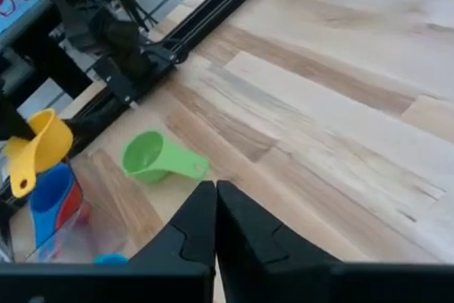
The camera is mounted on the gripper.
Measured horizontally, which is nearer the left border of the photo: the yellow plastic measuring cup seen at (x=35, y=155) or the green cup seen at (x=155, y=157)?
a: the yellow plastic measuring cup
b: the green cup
a
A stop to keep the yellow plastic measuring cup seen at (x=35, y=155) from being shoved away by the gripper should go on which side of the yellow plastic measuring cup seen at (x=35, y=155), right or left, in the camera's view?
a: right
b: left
b
